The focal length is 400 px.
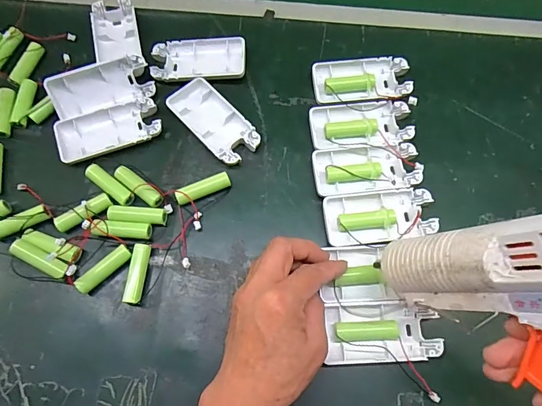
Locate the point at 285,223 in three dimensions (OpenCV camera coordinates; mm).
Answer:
(13, 18, 350)

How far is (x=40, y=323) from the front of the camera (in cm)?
32.4

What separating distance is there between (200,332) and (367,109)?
9.86 inches

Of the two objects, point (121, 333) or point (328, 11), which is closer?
point (121, 333)

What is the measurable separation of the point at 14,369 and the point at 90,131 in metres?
0.214

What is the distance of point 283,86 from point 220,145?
9.4 cm

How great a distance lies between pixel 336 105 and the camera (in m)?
0.375

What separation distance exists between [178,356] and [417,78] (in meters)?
0.343

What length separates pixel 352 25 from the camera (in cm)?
42.5

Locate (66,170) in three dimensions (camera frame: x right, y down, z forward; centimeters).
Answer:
(-22.9, -3.6, 44.3)

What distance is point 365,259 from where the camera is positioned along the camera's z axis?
1.074 feet

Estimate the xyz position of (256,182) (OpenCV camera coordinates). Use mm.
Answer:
(-13, -18, 363)

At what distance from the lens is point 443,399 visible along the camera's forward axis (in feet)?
0.986

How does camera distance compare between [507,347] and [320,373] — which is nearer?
[507,347]

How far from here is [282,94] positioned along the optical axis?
39.7cm

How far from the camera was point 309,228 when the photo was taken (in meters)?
0.348

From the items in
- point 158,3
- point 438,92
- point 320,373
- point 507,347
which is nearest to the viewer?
point 507,347

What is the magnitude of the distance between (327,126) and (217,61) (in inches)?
5.33

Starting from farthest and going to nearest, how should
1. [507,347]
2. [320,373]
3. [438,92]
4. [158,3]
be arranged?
[158,3] > [438,92] > [320,373] > [507,347]

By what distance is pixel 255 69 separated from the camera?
0.409 metres

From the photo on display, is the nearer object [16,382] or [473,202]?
[16,382]

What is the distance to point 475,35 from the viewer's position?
1.388 ft

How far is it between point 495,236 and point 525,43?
321 mm
